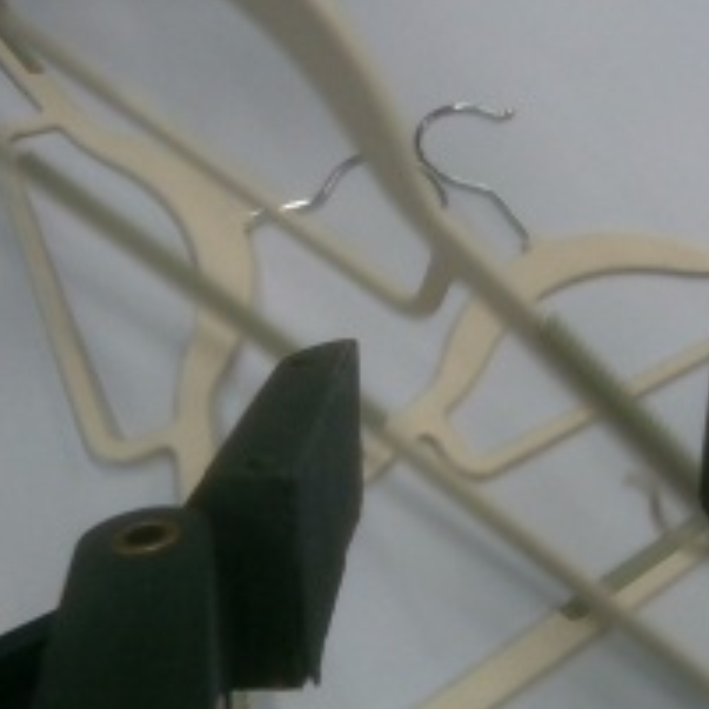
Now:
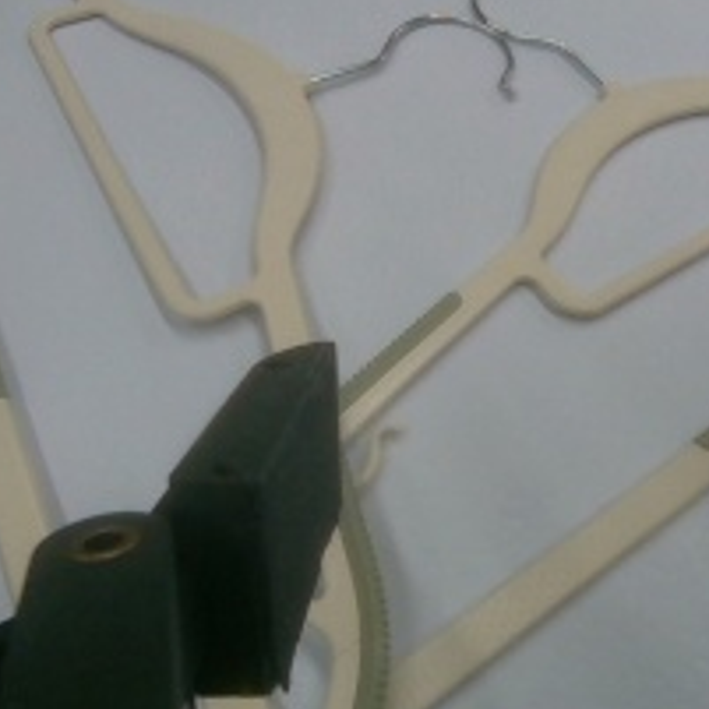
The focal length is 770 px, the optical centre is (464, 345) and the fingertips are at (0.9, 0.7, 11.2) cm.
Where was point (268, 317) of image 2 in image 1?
[181, 463]
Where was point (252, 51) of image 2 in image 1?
[199, 179]
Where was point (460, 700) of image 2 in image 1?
out of view
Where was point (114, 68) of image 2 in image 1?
[67, 186]
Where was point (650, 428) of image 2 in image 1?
[522, 593]
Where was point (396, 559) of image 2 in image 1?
out of view
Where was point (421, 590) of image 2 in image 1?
out of view
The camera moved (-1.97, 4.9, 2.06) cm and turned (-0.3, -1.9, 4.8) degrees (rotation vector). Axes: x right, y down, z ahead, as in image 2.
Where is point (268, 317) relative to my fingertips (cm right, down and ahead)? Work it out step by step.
In image 1: (181, 463)
Lens distortion: small
Without the rotation = (181, 463) rotated by (0.3, 1.9, -4.8) degrees = (220, 479)
Disparity in y = 479 - 317 = 162 px
Pixels from centre = 479 - 345 = 134 px
Depth = (focal length * move down - pixels from centre * move ahead) / disparity = (770 * 4.9 - 134 * 2.06) / 162 = (3773 - 276.04) / 162 = 3496.96 / 162 = 21.6 cm
Right of the camera = (x - centre x) * depth / focal length = (268 - 464) * 21.6 / 770 = -5.5 cm
Down from the camera = (y - centre y) * depth / focal length = (317 - 345) * 21.6 / 770 = -0.8 cm
From the fingertips = (right, down, depth) - fingertips = (-5.5, -0.8, 21.6) - (0.9, 0.7, 11.2) = (-6.4, -1.5, 10.4) cm
Is that point where the fingertips would close? no
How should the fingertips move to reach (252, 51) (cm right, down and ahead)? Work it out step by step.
In image 1: (199, 179)
Lens distortion: small
Without the rotation = (199, 179) rotated by (0.3, 1.9, -4.8) degrees = (214, 198)
Disparity in y = 198 - 51 = 147 px
Pixels from centre = 198 - 345 = -147 px
Depth = (focal length * move down - pixels from centre * move ahead) / disparity = (770 * 4.9 - (-147) * 2.06) / 147 = (3773 - (-302.82)) / 147 = 4075.82 / 147 = 27.7 cm
Right of the camera = (x - centre x) * depth / focal length = (252 - 464) * 27.7 / 770 = -7.6 cm
Down from the camera = (y - centre y) * depth / focal length = (51 - 345) * 27.7 / 770 = -10.6 cm
From the fingertips = (right, down, depth) - fingertips = (-7.6, -10.6, 27.7) - (0.9, 0.7, 11.2) = (-8.5, -11.3, 16.5) cm
Is that point where the fingertips would close? no
